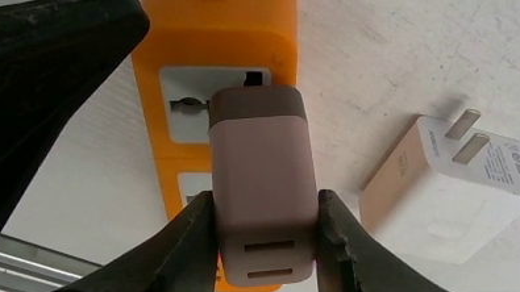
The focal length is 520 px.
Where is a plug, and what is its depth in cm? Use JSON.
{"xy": [453, 183], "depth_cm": 19.3}
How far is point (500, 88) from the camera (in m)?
0.200
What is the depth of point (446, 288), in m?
0.324
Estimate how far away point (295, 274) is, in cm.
14.4
